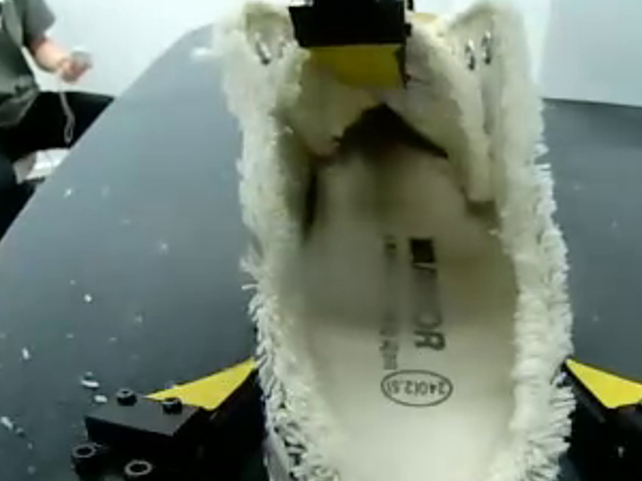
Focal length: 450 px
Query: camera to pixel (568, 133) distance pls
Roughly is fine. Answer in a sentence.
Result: Along the camera's viewing axis, pixel (568, 133) is 27 centimeters out.
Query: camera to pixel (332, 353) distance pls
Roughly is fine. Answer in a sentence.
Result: Along the camera's viewing axis, pixel (332, 353) is 12 centimeters out.
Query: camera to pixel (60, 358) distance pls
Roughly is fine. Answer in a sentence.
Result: Along the camera's viewing axis, pixel (60, 358) is 15 centimeters out.
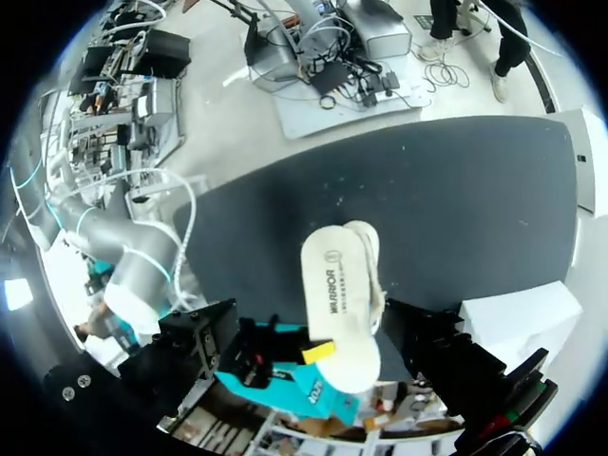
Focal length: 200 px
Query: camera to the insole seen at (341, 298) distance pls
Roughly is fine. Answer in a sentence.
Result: Along the camera's viewing axis, the insole seen at (341, 298) is 20 centimeters out.
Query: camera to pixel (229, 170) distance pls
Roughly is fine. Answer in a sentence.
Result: Along the camera's viewing axis, pixel (229, 170) is 129 centimeters out.
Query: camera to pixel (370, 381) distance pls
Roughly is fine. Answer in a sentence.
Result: Along the camera's viewing axis, pixel (370, 381) is 21 centimeters out.
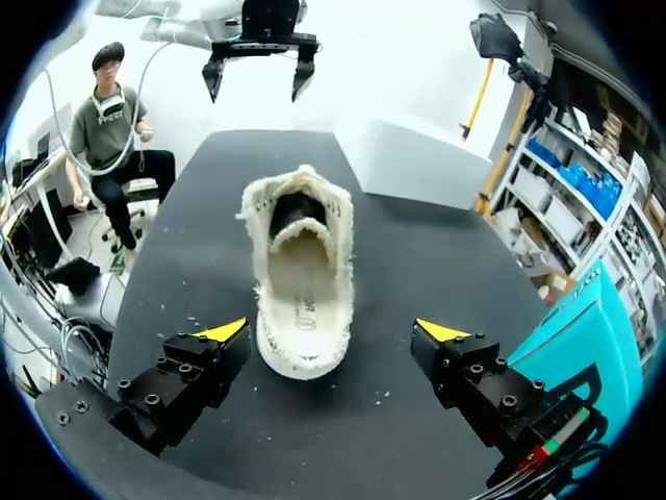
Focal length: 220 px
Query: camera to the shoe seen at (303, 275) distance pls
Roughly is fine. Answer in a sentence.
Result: Along the camera's viewing axis, the shoe seen at (303, 275) is 19 centimeters out.
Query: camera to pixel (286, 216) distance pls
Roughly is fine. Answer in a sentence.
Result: Along the camera's viewing axis, pixel (286, 216) is 19 centimeters out.
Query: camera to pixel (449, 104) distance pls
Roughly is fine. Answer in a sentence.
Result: Along the camera's viewing axis, pixel (449, 104) is 139 centimeters out.
